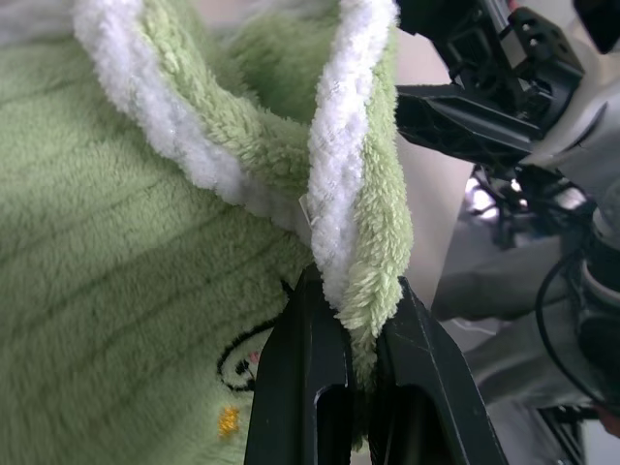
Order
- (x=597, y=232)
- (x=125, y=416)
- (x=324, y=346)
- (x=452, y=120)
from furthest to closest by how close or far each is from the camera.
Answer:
(x=597, y=232) > (x=452, y=120) > (x=125, y=416) > (x=324, y=346)

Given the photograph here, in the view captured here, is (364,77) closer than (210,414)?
Yes

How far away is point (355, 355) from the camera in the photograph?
0.210 ft

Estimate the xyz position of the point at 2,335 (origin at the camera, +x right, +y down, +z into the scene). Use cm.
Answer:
(-6.1, 2.0, 7.4)

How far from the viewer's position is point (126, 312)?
0.09 m

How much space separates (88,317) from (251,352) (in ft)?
0.12

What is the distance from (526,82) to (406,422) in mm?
162

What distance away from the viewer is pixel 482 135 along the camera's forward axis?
144 millimetres

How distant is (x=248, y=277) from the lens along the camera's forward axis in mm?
99

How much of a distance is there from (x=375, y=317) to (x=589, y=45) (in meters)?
0.18

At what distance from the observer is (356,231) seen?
0.208 ft

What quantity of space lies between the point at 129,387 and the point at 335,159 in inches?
2.63

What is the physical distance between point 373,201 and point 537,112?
0.483ft

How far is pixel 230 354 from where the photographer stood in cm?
9.6

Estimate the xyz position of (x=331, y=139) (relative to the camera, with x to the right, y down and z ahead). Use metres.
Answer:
(0.003, -0.016, 0.063)

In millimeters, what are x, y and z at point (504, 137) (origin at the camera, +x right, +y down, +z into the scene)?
(76, -39, 149)

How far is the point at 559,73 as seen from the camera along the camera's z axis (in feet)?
0.53

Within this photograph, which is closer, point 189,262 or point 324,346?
point 324,346

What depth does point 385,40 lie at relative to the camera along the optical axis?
0.230 ft

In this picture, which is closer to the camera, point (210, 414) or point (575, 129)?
point (210, 414)

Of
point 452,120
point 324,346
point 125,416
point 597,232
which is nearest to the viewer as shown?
point 324,346

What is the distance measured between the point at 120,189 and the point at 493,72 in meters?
0.17

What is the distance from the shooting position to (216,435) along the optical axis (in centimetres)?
9.3
